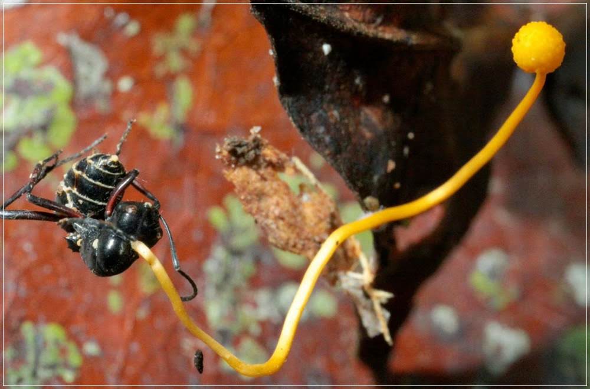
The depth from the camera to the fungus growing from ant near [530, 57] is thirty millimetres.
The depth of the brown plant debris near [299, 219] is thirty-four millimetres.
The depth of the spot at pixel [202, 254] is forty-five millimetres.
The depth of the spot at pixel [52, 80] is forty-one millimetres.
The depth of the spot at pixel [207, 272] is forty-five millimetres.
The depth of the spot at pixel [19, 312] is thirty-seven millimetres.
